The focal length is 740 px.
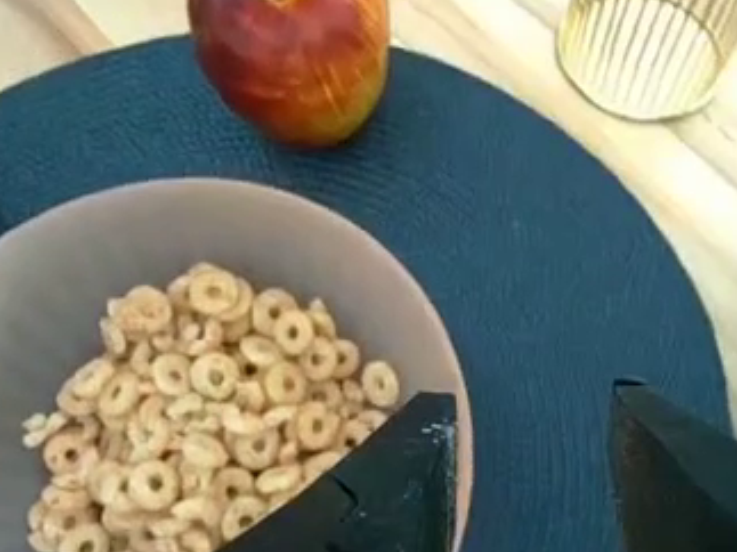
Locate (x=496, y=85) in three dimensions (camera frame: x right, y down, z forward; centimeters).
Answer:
(6.0, -8.8, 33.8)

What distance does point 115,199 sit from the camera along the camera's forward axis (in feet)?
0.87

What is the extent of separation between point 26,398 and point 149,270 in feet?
0.20

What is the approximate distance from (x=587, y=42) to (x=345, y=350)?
17.1cm

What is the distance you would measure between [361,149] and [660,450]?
10.17 inches

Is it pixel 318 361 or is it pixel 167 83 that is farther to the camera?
pixel 167 83

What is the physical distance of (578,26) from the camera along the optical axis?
1.030 ft

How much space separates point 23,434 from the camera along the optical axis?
27.0cm

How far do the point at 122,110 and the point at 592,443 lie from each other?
246 mm

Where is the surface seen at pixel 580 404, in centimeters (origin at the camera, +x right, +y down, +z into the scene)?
(8.2, 5.0, 27.5)

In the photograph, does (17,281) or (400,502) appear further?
(17,281)

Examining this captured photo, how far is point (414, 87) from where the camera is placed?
338 mm

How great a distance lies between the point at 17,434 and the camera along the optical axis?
26.8cm

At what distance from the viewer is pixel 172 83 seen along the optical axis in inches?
13.66

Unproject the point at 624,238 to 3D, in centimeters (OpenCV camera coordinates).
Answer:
(10.9, -1.6, 30.2)

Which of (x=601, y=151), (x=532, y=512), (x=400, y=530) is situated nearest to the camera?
(x=400, y=530)

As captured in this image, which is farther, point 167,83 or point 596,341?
point 167,83

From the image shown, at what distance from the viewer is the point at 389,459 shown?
7.9 cm

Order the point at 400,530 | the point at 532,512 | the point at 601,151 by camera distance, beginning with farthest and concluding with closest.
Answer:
the point at 601,151 → the point at 532,512 → the point at 400,530

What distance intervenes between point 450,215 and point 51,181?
0.551 feet

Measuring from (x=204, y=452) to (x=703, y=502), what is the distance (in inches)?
8.30

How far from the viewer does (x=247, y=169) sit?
32.6 centimetres

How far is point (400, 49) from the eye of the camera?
347mm
